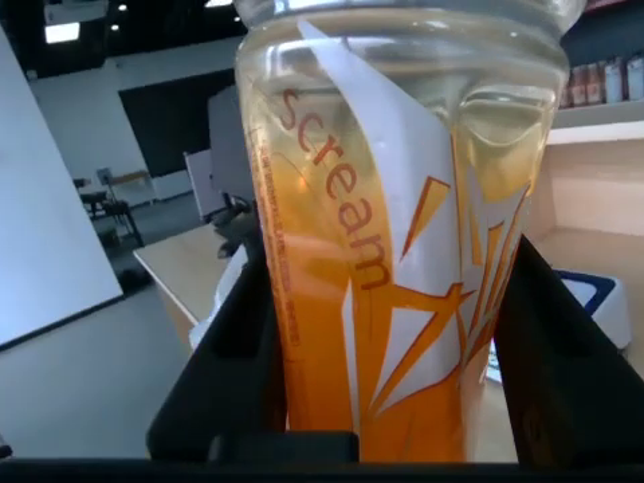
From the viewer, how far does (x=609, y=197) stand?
0.56 m

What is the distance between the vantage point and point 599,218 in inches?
22.80

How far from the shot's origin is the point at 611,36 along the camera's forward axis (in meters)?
1.86

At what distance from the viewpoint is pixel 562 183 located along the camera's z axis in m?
0.61

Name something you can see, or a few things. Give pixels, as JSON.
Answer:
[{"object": "bottle", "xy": [392, 242]}]

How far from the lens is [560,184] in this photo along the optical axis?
2.012 feet

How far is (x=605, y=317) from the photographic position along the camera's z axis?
31.9cm

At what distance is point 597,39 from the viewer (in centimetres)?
191.6

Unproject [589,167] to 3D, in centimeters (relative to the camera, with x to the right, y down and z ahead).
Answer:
(35.9, -10.0, 56.3)

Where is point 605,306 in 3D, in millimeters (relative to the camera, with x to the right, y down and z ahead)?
(212, 49, 313)

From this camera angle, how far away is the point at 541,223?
2.042 feet
